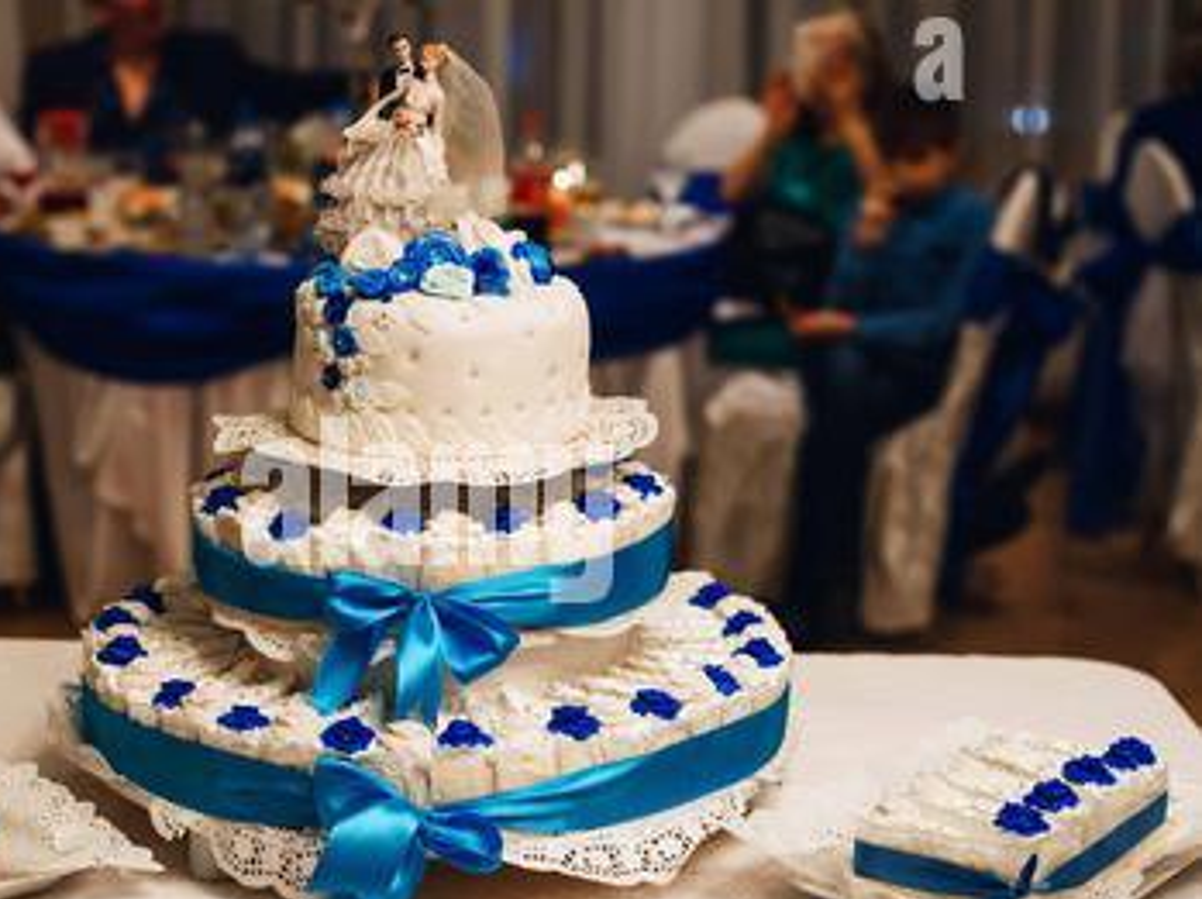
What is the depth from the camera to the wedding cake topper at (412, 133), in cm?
285.2
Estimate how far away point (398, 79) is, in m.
2.842
